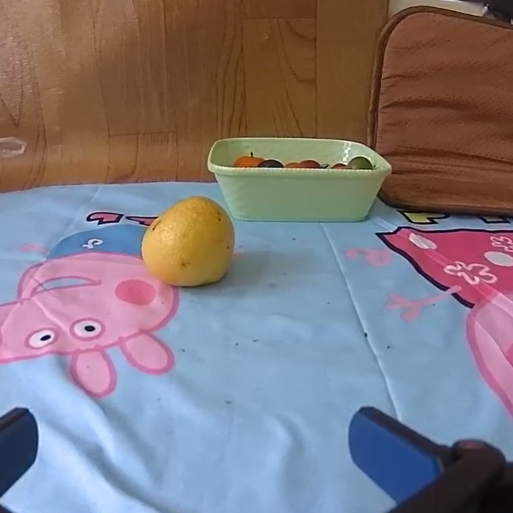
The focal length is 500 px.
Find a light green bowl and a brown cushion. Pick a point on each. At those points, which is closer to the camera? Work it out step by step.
Light green bowl: at (298, 187), depth ~ 42.0 cm
Brown cushion: at (488, 119), depth ~ 53.3 cm
Compare the depths: 42.0 < 53.3
Closer: light green bowl
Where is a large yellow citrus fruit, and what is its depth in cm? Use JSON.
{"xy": [188, 241], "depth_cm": 31.9}
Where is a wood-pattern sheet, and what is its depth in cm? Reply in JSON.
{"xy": [115, 6], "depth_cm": 51.1}
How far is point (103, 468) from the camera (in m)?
0.217
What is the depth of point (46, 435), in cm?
23.3
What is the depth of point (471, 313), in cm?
30.1
